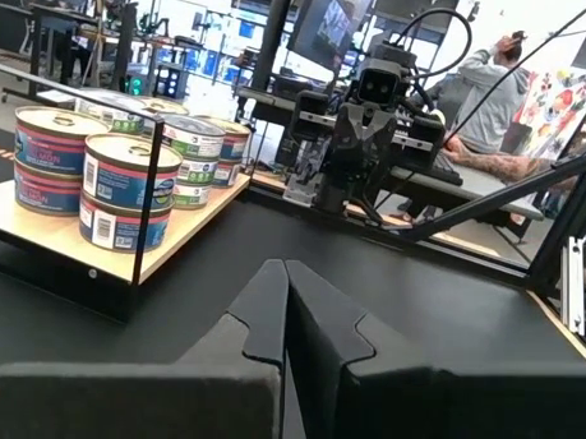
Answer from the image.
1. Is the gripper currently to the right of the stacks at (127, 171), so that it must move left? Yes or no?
Yes
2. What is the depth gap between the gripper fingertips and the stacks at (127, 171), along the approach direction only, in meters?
0.24
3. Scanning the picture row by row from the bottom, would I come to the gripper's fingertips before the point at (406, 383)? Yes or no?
No
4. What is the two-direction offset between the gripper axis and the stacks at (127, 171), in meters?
left by 0.11, down by 0.03
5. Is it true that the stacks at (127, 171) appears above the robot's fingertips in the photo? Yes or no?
Yes
